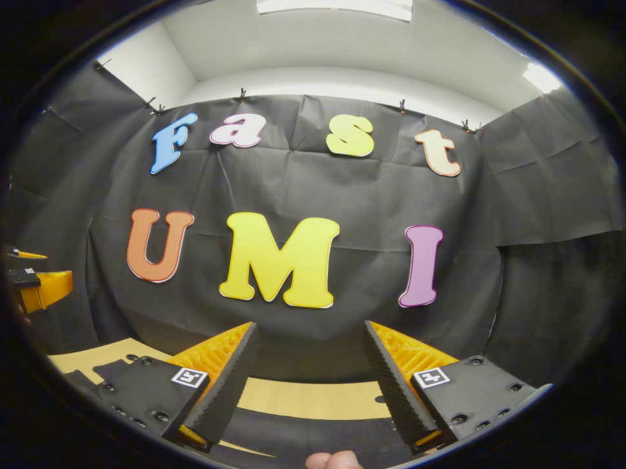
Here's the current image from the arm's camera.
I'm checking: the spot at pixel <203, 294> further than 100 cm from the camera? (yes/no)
No

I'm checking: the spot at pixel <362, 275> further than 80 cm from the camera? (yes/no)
No

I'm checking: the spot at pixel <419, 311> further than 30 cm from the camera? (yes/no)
Yes

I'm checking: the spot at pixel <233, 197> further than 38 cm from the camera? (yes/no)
Yes

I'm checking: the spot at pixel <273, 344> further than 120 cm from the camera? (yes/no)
No

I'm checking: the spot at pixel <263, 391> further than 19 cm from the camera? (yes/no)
Yes

